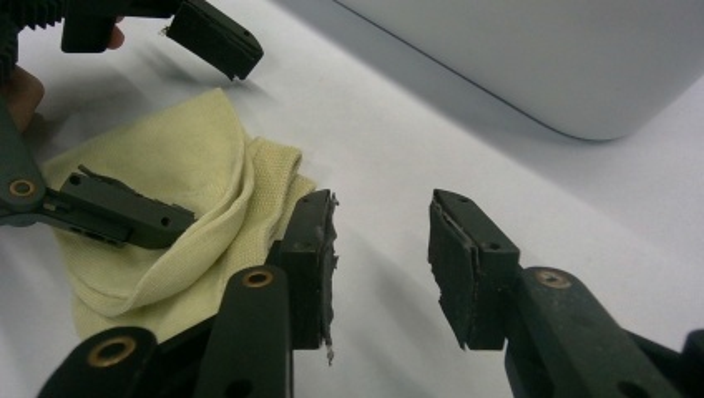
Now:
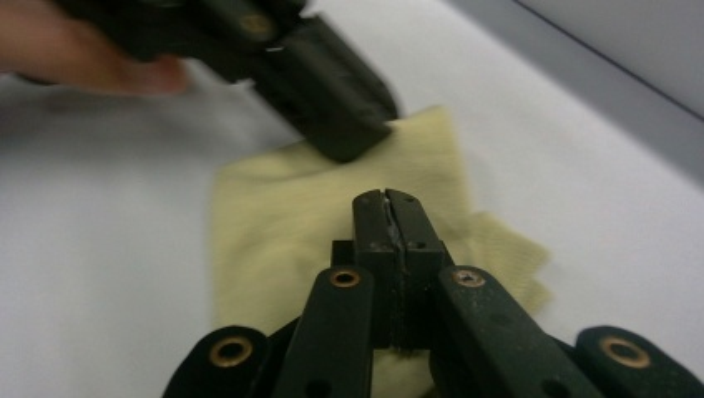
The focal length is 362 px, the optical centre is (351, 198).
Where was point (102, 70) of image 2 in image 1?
moved
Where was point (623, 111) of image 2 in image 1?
[392, 67]
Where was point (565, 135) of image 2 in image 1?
[348, 89]
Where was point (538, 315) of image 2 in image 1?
hidden
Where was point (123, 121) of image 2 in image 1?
out of view
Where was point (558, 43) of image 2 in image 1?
[352, 23]
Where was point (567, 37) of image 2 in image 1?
[359, 17]
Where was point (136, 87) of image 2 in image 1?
moved
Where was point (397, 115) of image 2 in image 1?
moved
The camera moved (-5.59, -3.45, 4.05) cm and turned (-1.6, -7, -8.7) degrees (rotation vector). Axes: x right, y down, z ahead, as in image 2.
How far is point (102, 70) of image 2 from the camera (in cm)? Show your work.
Same point in image 1: it moved, so can't triangulate
Depth: about 11.7 cm
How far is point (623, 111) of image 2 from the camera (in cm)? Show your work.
Same point in image 1: (392, 67)
Lens distortion: small
Without the rotation = (392, 67) rotated by (1.6, 7, 8.7) degrees = (459, 63)
Shift in x = 459 - 623 = -164 px
Pixels from centre = 459 - 351 = 108 px
Depth = (focal length * move right - pixels from centre * move ahead) / shift = (362 * (-5.59) - 108 * 4.05) / (-164) = (-2023.58 - 437.4) / (-164) = -2460.98 / (-164) = 15.0 cm
